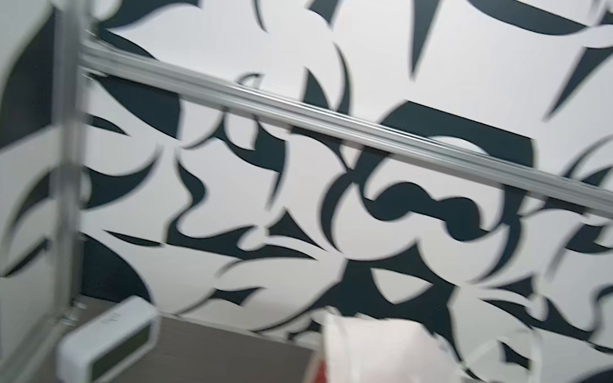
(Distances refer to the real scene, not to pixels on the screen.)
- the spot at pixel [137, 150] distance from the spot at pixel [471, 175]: 22.0 inches
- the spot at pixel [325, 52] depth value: 22.1 inches
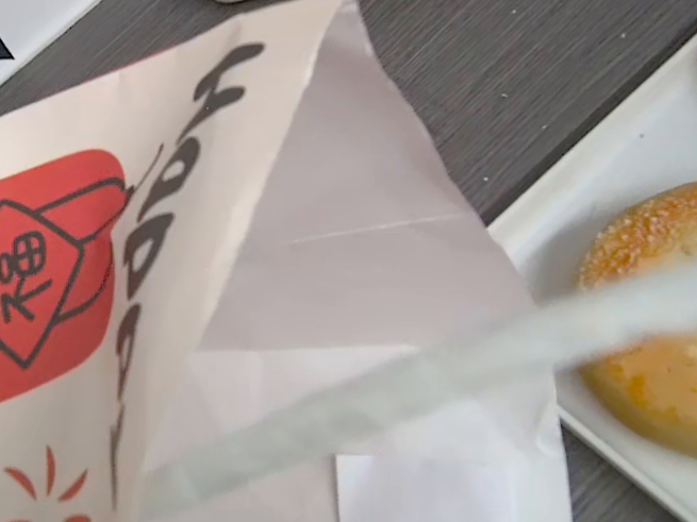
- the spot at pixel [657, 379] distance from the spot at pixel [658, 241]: 1.7 inches
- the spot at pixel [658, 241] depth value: 10.7 inches
